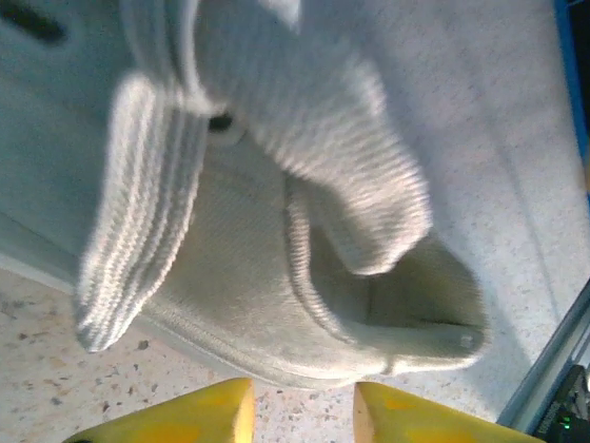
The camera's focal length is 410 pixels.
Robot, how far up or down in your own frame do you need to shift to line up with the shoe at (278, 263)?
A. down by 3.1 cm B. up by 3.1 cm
B
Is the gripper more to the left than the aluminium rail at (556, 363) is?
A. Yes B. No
A
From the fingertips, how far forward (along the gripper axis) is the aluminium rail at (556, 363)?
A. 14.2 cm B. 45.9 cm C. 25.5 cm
C
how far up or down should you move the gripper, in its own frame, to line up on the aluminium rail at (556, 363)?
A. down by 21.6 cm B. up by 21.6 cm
A
